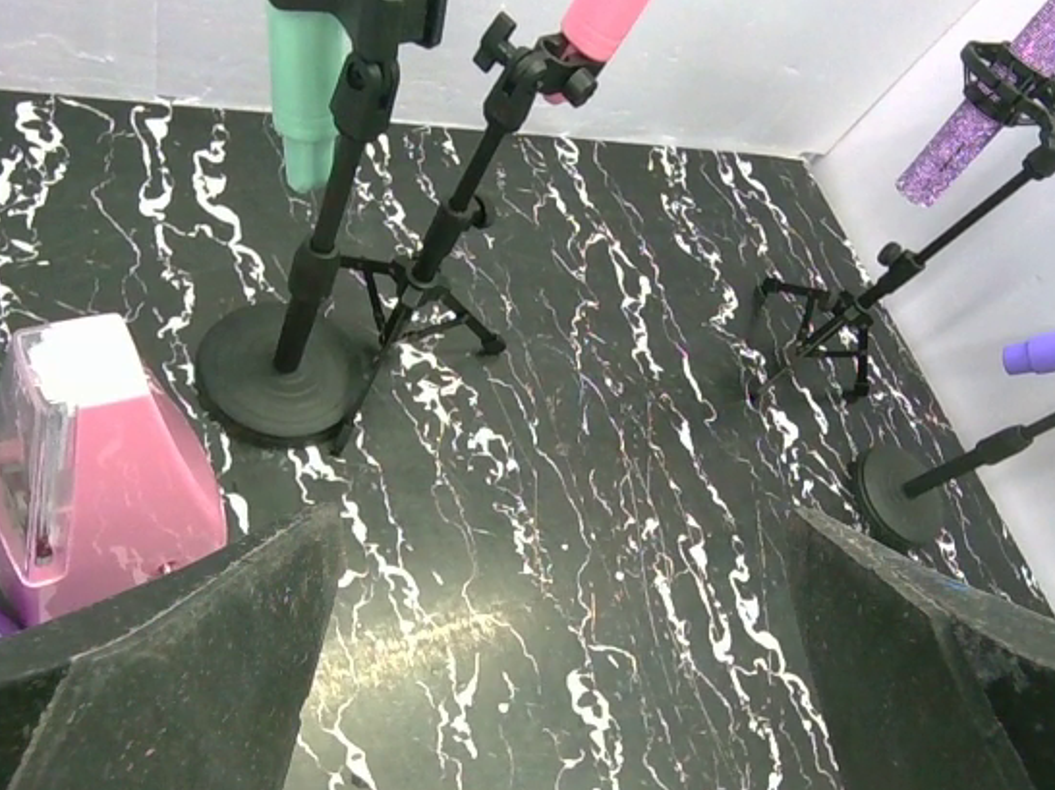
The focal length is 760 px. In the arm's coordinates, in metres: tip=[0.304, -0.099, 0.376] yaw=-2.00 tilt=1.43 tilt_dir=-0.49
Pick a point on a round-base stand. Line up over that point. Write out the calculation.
Round-base stand: pixel (265, 406)
Spot straight below the gripper: (280, 756)
Offset right in the image ≈ -0.053 m
Offset up in the image ≈ 0.208 m
Image right, in the arm's axes = (cos(yaw), sin(yaw)) = (cos(-2.00), sin(-2.00)) = (-0.416, -0.909)
Image up, in the arm's axes = (-sin(yaw), cos(yaw)) = (0.909, -0.416)
Move = offset right × image right + offset up × image up = -0.053 × (-0.416, -0.909) + 0.208 × (0.909, -0.416) = (0.211, -0.038) m
Goal = tip + move = (0.304, -0.099) + (0.211, -0.038) = (0.515, -0.137) m
Distance to move = √(0.211² + (-0.038)²) = 0.214 m
Lined up before the move (within 0.02 m)? 0.214 ≥ 0.02, so no
